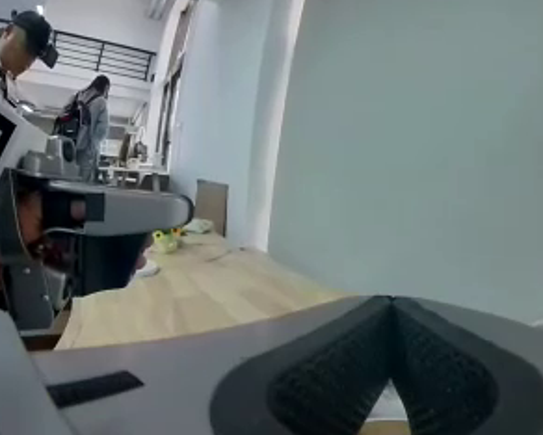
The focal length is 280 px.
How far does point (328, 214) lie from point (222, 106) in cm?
123.3

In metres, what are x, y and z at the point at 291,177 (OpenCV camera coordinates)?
(0.103, -0.221, 1.603)

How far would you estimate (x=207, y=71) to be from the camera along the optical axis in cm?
250.7

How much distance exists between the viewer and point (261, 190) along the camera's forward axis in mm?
1643

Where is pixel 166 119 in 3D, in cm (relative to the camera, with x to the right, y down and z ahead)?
(-229.6, -193.4, 602.5)

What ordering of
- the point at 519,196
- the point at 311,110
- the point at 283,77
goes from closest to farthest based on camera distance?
the point at 519,196 → the point at 311,110 → the point at 283,77

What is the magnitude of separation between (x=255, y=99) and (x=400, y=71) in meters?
0.87

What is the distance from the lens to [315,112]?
1.38m

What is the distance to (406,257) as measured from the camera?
0.97 metres

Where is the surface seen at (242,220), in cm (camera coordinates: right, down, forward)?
(-16.4, 1.6, 170.3)

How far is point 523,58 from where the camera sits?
19.49 inches

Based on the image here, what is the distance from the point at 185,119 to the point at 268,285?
2.73m

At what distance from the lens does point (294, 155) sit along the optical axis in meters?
1.55

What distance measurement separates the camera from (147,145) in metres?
6.71

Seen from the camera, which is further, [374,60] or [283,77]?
[283,77]

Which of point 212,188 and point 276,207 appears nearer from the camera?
point 276,207

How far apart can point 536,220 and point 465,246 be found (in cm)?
24.6

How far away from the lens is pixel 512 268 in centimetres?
62.7

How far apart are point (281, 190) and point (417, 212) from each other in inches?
36.10

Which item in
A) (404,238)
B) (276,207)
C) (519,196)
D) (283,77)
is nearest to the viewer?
(519,196)

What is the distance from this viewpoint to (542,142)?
0.50 m

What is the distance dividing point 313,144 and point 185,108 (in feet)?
7.66

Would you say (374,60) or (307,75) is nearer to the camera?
(374,60)
